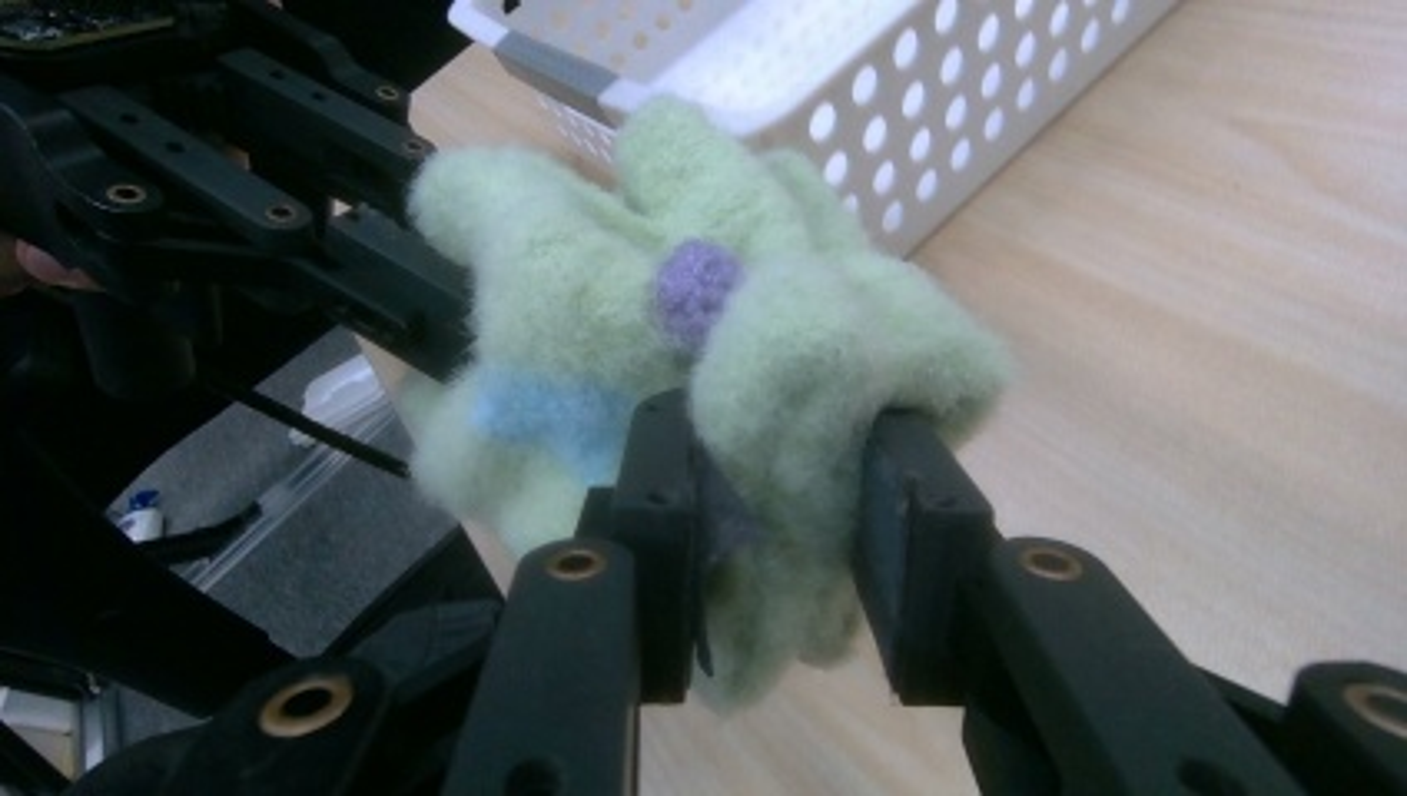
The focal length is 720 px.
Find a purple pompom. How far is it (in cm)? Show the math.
Position in the image: (701, 273)
Edge pixels: (668, 330), (716, 247)
Span in pixels = sqrt((716 - 668)^2 + (330 - 247)^2) = 96 px
Physical span: about 1.4 cm
Depth = focal length * physical span / span in pixels = 720 * 1.4 / 96 = 10.5 cm
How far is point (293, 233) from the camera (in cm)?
12.5
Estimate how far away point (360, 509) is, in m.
1.265
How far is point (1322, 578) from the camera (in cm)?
14.5
